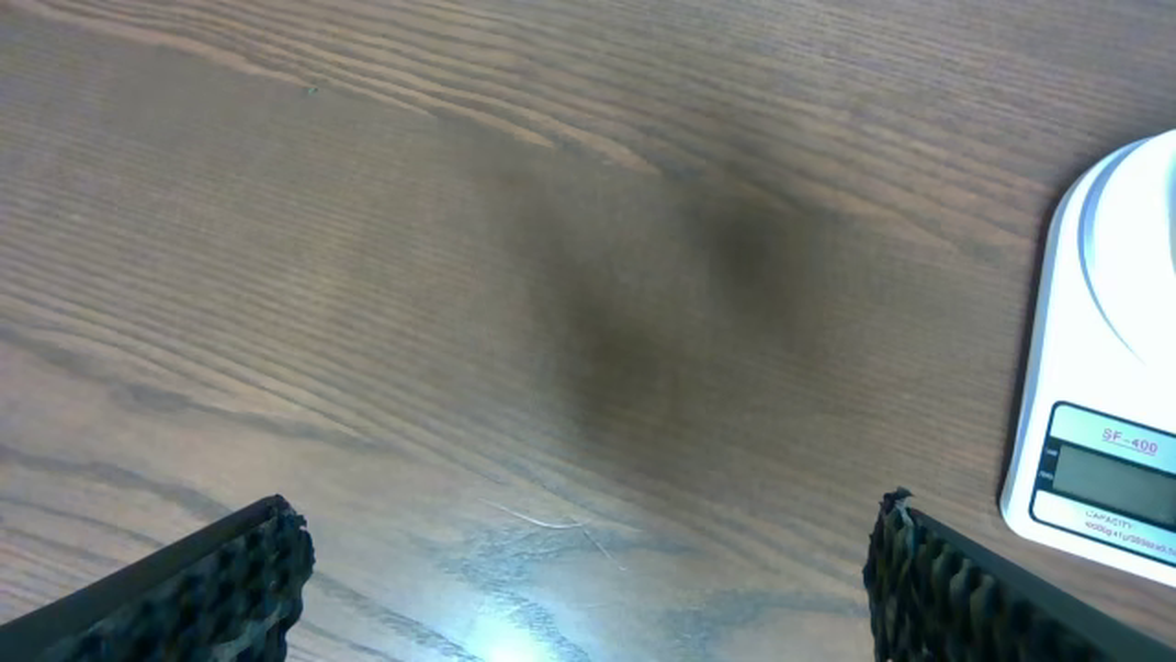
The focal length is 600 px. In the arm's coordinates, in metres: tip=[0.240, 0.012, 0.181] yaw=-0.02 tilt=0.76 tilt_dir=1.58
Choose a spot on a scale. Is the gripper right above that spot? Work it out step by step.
Scale: at (1088, 499)
Where the gripper would land: (600, 528)
Offset right in the image ≈ 0.214 m
Offset up in the image ≈ 0.015 m
Image right, in the arm's axes = (cos(yaw), sin(yaw)) = (cos(-0.02), sin(-0.02)) = (1.000, -0.020)
Image up, in the arm's axes = (-sin(yaw), cos(yaw)) = (0.020, 1.000)
Move = offset right × image right + offset up × image up = 0.214 × (1.000, -0.020) + 0.015 × (0.020, 1.000) = (0.214, 0.011) m
New position = tip + move = (0.240, 0.012) + (0.214, 0.011) = (0.454, 0.023) m
Distance to move = √(0.214² + 0.011²) = 0.214 m
Lined up (within 0.02 m)? 0.214 ≥ 0.02, so no
